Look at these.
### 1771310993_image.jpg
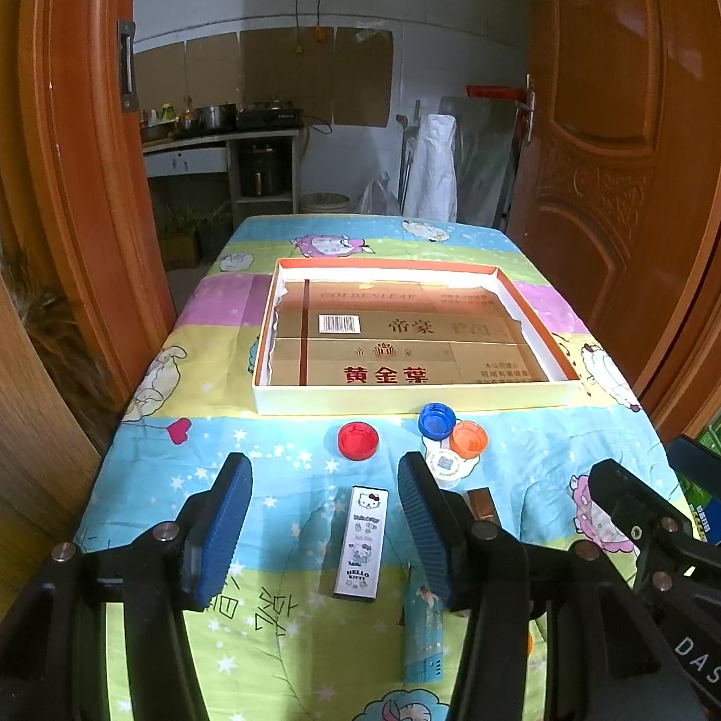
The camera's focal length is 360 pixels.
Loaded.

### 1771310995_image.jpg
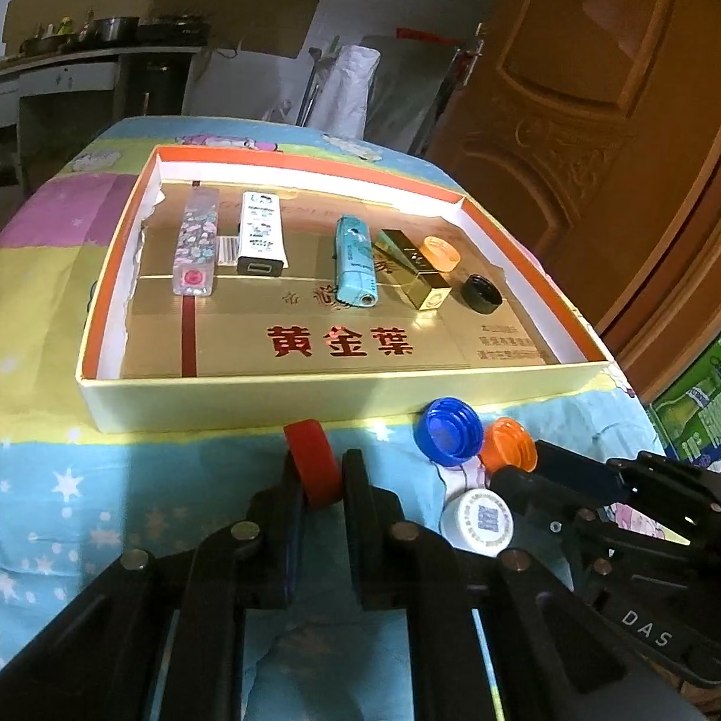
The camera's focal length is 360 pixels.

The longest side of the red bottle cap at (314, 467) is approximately 2.7 cm.
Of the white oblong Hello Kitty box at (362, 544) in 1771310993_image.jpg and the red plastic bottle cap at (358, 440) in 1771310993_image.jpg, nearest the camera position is the white oblong Hello Kitty box.
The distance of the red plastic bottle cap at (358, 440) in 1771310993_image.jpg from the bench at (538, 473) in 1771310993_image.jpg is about 15.1 cm.
